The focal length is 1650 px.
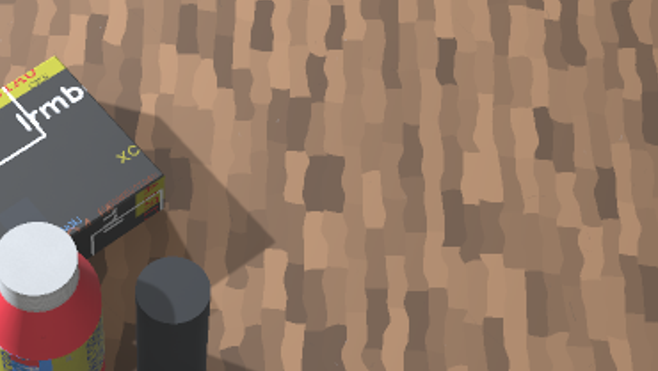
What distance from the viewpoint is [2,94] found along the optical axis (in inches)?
27.44

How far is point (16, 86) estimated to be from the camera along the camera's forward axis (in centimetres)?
70.0

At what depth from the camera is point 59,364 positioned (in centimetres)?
61.2

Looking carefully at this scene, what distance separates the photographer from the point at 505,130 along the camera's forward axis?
0.744 meters

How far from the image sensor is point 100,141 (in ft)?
2.262

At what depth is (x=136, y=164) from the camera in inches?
26.97
